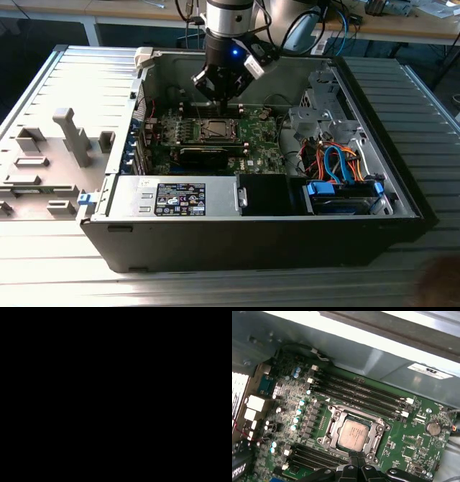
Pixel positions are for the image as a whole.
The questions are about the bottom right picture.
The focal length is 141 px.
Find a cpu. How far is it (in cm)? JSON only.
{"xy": [355, 434], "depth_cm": 21.5}
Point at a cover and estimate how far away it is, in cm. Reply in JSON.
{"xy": [334, 426], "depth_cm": 21.7}
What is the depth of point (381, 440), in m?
0.22
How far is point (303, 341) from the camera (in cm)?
15.9
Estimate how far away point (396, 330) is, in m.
0.07
